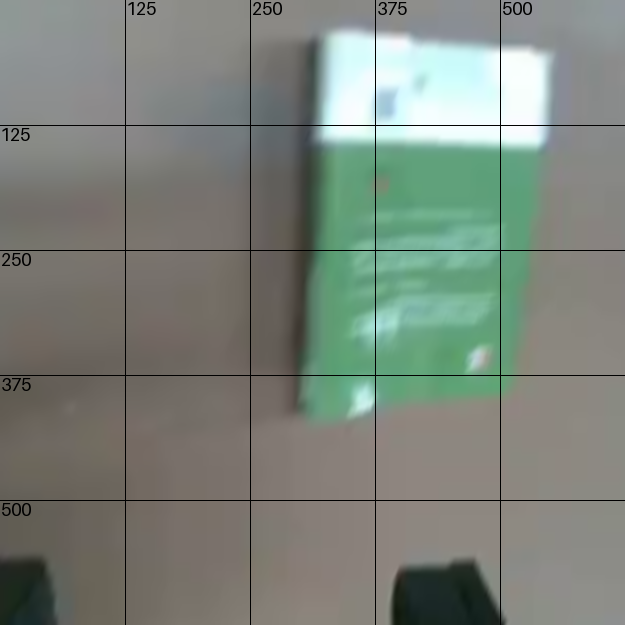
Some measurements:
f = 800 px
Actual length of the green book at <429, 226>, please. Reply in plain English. About 0.240 metres.
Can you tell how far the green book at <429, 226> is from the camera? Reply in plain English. About 0.531 metres from the camera.
